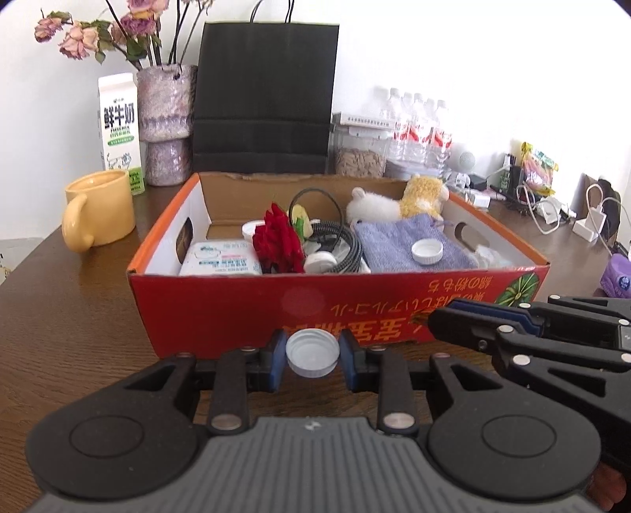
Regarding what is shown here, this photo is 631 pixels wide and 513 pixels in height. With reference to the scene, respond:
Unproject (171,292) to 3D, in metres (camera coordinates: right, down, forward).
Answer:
(-0.077, 0.016, 0.146)

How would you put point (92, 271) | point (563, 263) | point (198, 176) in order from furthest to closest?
point (563, 263) → point (198, 176) → point (92, 271)

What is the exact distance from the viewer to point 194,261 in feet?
0.675

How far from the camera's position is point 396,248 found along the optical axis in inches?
10.62

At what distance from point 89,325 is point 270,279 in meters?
0.174

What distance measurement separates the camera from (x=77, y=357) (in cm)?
16.0

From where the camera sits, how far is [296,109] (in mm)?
479

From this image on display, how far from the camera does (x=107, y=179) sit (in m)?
0.330

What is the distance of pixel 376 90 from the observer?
0.575 m

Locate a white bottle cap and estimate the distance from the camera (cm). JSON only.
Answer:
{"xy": [312, 354], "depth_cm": 13.4}

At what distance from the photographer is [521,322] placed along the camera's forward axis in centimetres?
12.1

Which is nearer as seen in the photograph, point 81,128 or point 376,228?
point 376,228

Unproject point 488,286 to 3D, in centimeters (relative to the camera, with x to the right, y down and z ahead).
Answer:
(12.9, 1.7, 19.0)

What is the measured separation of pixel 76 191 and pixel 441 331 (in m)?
0.379

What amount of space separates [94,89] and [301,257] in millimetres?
679

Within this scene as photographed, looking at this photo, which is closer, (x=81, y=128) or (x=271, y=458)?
(x=271, y=458)

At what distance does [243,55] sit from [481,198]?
56.9 centimetres

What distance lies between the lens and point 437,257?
9.84 inches
